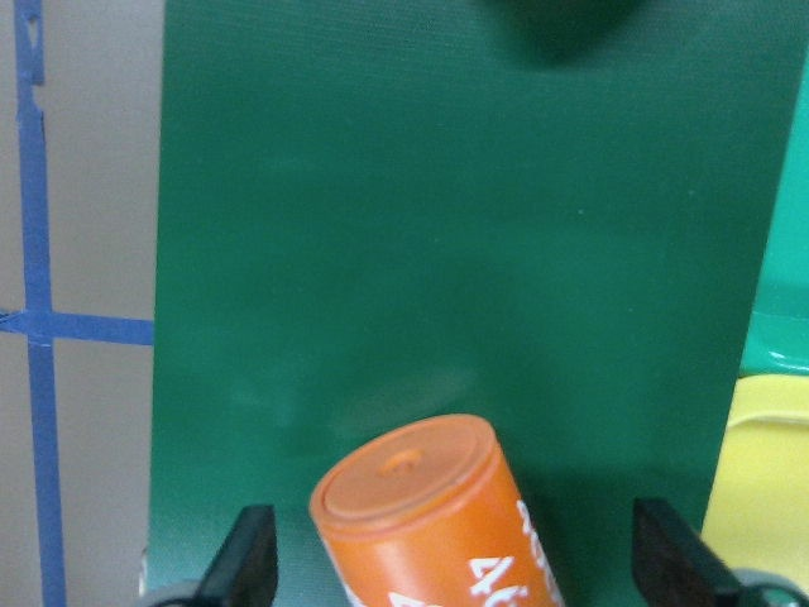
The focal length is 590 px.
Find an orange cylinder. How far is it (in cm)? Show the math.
Location: (422, 519)
Opposite edges: (339, 573), (521, 501)
Size in the image = √((521 − 339)² + (573 − 501)²) = 196 px
True size ≈ 4.3 cm
Depth = focal length × true size ÷ size in the image = 590 × 4.3 ÷ 196 = 12.9 cm
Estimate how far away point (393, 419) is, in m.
0.154
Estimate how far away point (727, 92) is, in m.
0.137
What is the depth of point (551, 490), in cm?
15.6
